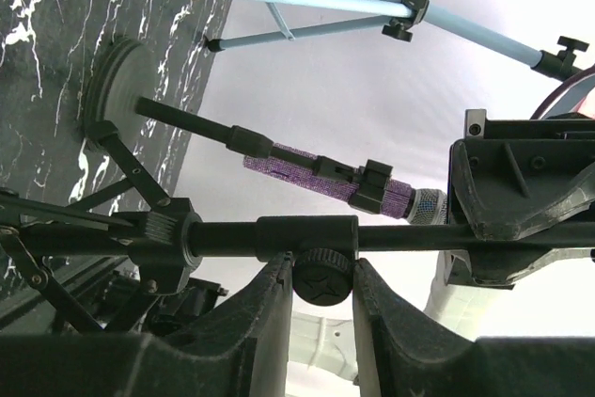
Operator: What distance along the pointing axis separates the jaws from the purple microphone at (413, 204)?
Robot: 20.3 cm
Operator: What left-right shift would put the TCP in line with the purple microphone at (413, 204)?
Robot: Right 9.4 cm
